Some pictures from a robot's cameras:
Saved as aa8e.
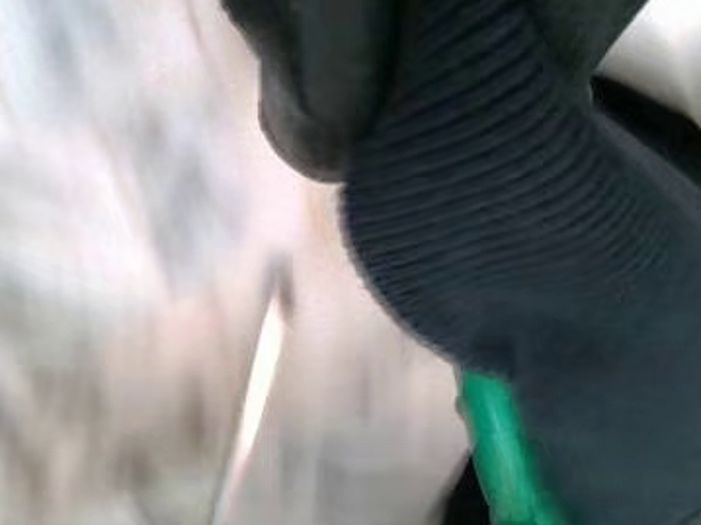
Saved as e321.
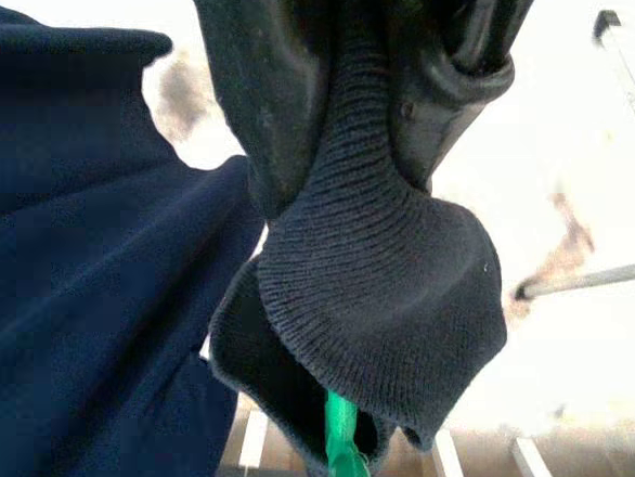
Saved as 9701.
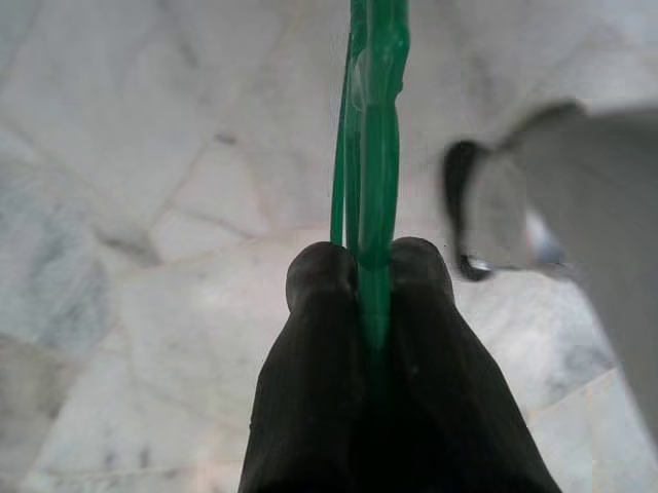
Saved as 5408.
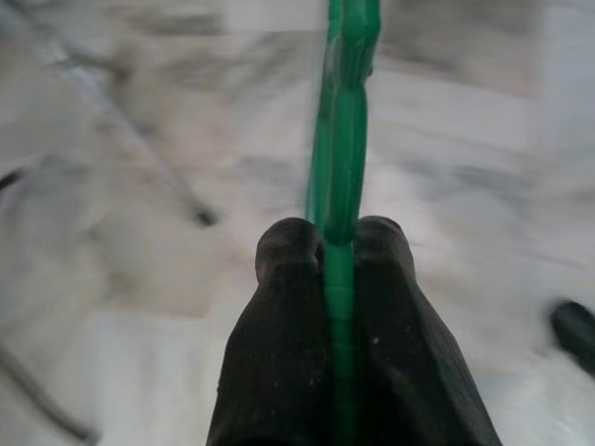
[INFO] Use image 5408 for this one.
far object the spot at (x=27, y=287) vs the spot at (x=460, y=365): the spot at (x=27, y=287)
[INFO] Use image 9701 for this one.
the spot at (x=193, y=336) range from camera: 0.70 m
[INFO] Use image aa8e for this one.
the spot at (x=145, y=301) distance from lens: 1.03 m
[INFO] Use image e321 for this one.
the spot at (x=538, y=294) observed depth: 0.82 m
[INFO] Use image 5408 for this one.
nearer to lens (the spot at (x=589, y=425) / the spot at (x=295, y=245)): the spot at (x=295, y=245)
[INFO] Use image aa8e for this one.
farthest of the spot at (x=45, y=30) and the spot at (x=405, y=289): the spot at (x=45, y=30)
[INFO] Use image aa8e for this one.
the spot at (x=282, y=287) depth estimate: 1.04 m
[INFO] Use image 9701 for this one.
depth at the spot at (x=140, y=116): 0.62 m
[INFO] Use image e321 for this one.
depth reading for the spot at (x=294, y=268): 0.06 m
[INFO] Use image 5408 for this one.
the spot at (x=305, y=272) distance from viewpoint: 0.07 m
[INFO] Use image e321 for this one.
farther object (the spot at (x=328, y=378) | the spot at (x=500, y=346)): the spot at (x=500, y=346)
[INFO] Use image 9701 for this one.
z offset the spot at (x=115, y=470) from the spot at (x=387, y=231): 0.73 m
